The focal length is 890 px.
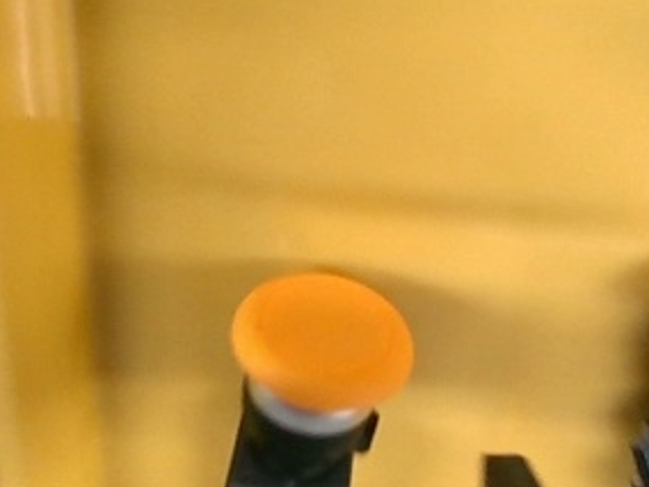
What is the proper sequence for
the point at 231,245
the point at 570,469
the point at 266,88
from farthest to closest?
the point at 570,469
the point at 231,245
the point at 266,88

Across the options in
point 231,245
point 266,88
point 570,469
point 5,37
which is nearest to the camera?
point 5,37

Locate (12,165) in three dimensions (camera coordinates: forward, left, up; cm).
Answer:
(18.1, 6.5, 1.6)

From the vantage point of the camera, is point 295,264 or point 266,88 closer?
point 266,88

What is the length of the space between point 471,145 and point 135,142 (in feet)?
0.251

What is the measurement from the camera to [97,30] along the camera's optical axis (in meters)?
0.188

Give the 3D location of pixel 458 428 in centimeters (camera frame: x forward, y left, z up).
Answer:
(23.9, -3.5, -4.8)

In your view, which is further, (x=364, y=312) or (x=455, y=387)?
(x=455, y=387)

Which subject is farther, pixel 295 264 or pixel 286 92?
pixel 295 264

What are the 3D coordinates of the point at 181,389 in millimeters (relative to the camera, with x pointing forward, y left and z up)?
(238, 39, -39)

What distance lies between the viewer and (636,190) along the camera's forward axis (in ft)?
0.659

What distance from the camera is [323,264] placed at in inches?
8.49

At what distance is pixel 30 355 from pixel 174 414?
0.051 metres

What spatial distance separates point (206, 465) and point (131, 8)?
0.130 meters

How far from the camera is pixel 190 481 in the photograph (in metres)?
0.255

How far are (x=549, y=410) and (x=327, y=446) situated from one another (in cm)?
6.8

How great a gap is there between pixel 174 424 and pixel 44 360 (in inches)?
1.87

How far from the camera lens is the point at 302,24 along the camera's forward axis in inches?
7.30

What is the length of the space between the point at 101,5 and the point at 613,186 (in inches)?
4.71

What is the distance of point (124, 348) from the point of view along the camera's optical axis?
0.232 meters

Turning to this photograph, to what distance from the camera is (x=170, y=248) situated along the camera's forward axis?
0.216 m

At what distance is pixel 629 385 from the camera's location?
0.228 m

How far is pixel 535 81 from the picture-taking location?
189mm
